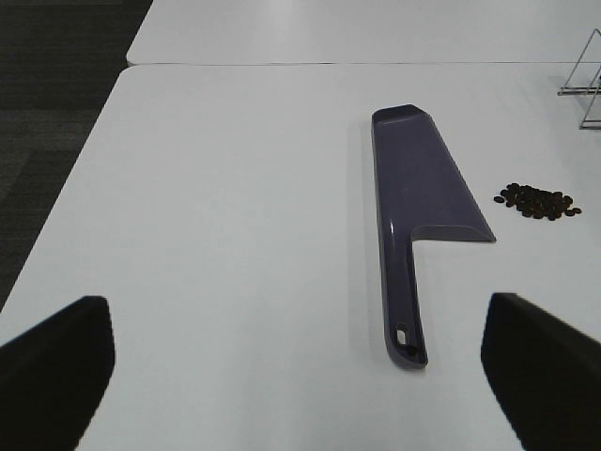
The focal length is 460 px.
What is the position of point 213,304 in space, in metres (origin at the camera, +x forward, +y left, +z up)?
(0.414, 0.076, -0.089)

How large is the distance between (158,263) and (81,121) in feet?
5.011

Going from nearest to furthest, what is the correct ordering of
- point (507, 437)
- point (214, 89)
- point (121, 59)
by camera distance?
1. point (507, 437)
2. point (214, 89)
3. point (121, 59)

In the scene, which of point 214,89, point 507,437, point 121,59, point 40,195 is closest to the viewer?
point 507,437

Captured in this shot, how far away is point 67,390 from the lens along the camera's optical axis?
3.87 inches

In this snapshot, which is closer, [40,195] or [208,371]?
[208,371]

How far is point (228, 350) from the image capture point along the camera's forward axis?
1.267 ft

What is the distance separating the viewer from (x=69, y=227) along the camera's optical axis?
47.2cm

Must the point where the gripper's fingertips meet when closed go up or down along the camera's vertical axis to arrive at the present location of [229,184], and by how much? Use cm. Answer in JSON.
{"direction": "up", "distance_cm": 5.4}

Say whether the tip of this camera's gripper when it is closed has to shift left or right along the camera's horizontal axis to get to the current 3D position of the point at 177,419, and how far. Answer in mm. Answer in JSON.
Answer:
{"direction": "left", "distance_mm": 91}

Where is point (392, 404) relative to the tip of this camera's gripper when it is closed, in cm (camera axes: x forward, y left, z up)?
(23.7, -7.1, -12.1)

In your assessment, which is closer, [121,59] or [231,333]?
[231,333]

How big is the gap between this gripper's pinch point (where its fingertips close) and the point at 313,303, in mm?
300

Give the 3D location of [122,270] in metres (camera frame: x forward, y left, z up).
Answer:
(0.439, 0.166, -0.061)

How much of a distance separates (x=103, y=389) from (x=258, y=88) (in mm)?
548

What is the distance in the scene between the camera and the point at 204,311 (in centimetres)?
41.0

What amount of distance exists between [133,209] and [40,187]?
1250mm

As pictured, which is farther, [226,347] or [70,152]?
[70,152]

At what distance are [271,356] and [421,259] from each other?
16.8 cm

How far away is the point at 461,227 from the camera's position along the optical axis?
460 millimetres

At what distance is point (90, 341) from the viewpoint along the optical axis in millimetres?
107

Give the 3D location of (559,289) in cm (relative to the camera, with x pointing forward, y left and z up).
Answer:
(42.2, -23.5, -7.7)

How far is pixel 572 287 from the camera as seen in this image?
424mm

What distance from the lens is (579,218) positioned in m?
0.476

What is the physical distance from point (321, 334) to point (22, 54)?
2237 millimetres

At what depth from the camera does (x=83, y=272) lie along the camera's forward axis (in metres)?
0.437

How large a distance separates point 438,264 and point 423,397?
12.8cm
